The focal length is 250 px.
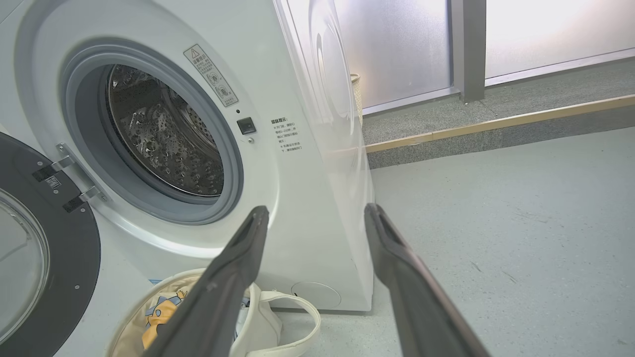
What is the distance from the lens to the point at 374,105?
130.5 cm

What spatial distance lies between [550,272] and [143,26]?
85.5 cm

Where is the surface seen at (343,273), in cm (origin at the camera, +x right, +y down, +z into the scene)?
(5.5, 18.1, 46.1)

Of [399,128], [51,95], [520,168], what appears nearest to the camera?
[51,95]

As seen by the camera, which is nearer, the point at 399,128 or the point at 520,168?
the point at 520,168

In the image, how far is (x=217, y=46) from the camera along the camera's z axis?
27.7 centimetres

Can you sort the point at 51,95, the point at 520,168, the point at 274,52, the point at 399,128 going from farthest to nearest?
1. the point at 399,128
2. the point at 520,168
3. the point at 51,95
4. the point at 274,52

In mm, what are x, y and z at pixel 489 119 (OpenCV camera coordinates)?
(663, -222, 903)

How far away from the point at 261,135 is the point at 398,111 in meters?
1.04

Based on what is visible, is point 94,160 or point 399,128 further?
point 399,128

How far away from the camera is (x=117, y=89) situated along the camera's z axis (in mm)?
482

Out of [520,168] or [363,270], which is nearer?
[363,270]

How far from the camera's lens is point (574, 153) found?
783 millimetres

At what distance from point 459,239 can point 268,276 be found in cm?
51.0

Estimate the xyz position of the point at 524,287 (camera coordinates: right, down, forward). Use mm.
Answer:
(447, 234, 497)

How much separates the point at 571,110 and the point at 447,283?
0.81 metres

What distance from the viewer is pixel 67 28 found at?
1.025ft

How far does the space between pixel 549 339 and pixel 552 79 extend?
1.11 meters

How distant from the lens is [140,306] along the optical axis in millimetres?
499

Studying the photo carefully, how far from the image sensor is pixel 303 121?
306 mm

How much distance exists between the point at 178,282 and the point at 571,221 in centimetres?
97.1

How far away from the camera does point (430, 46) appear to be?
1.14 meters

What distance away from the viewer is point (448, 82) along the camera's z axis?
121.3 centimetres
